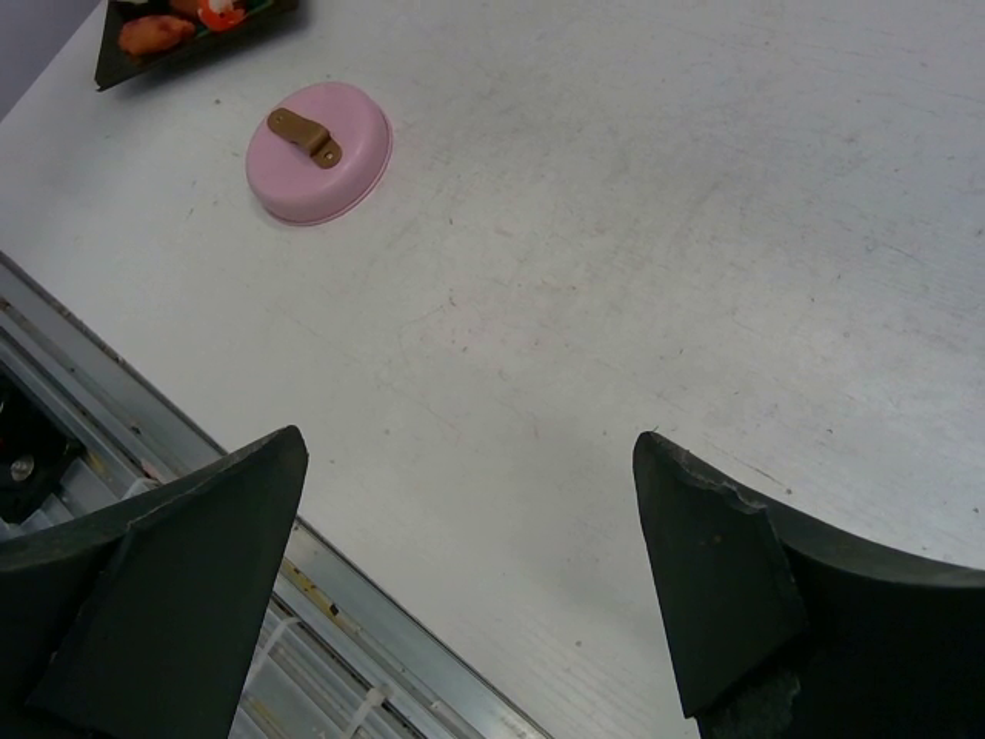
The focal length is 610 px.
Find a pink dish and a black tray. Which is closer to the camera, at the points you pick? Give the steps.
Pink dish: at (302, 193), depth ≈ 40.8 cm
Black tray: at (114, 68), depth ≈ 52.1 cm
Comparison: 40.8 < 52.1
Closer to the camera: pink dish
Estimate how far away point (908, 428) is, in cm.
27.3
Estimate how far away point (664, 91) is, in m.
0.371
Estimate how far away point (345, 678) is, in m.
0.319
